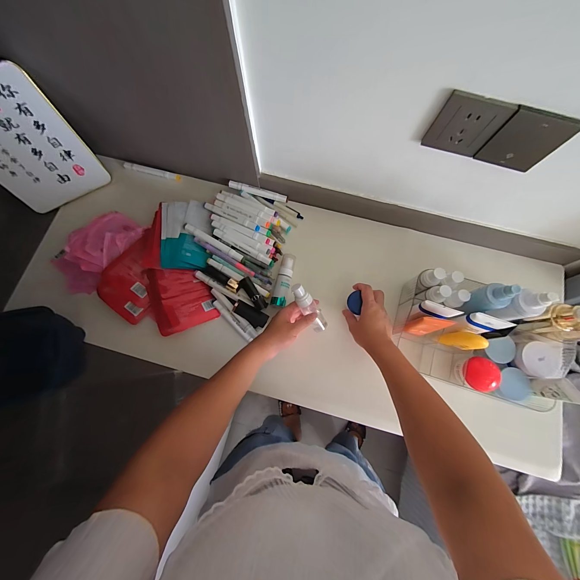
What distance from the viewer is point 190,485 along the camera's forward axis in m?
0.31

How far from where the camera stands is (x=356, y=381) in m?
0.54

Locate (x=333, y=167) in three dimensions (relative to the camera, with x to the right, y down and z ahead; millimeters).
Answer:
(109, -304, 650)

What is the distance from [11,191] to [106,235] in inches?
8.38

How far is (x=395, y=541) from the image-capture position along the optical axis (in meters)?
0.21

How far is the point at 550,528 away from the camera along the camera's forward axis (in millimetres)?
681

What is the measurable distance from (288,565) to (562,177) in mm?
815

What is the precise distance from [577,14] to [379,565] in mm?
954

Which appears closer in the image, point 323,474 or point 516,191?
point 323,474

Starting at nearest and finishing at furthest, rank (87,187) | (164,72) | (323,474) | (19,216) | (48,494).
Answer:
(323,474) < (164,72) < (48,494) < (19,216) < (87,187)

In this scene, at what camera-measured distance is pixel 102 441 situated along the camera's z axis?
0.57 metres

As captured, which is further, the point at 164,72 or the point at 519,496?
the point at 519,496

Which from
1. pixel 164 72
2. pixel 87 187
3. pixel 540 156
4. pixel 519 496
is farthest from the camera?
pixel 519 496

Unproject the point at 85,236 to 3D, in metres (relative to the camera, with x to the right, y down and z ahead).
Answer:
(-0.439, -0.115, 0.561)

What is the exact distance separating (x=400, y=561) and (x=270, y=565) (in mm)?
98

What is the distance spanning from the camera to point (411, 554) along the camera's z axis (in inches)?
7.98

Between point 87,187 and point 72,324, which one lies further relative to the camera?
point 87,187

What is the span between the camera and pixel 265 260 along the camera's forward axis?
558 millimetres

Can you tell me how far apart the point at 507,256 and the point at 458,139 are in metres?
0.37

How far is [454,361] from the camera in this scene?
546mm

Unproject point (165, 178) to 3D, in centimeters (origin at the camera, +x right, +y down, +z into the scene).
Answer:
(-30.8, -27.7, 64.8)

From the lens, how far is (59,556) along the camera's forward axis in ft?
0.68

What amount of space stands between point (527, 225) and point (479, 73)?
387mm
